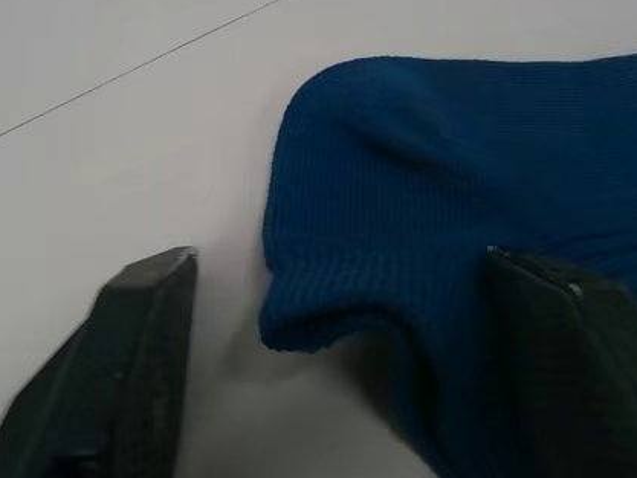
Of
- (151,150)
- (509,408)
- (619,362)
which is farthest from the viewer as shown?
(151,150)

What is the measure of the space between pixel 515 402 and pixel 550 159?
0.048m

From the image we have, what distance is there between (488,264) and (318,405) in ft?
0.118

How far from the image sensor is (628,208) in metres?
0.108

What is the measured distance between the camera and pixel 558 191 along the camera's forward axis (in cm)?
10.7

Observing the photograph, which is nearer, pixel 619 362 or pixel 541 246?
pixel 619 362

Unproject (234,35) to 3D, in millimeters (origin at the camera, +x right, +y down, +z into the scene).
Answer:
(-20, -49, 143)

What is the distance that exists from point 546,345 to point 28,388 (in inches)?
2.35

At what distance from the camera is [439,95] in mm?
116

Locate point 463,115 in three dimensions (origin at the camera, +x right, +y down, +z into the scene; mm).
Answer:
(27, -23, 114)

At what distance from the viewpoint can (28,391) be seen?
63mm

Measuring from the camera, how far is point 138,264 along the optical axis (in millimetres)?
84

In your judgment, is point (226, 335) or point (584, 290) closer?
point (584, 290)

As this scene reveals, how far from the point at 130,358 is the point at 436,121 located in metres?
0.070

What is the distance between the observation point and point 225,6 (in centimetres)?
15.0

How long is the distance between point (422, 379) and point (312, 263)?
2.3 centimetres

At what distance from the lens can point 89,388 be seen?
6.2 centimetres

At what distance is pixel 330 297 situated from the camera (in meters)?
0.084

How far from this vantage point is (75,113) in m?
0.127

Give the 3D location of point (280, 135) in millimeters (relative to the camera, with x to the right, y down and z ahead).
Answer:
(-8, -21, 122)

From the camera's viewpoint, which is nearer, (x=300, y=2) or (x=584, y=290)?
(x=584, y=290)

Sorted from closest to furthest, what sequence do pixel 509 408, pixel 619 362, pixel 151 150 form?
pixel 619 362 < pixel 509 408 < pixel 151 150

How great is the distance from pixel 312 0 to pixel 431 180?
73 millimetres
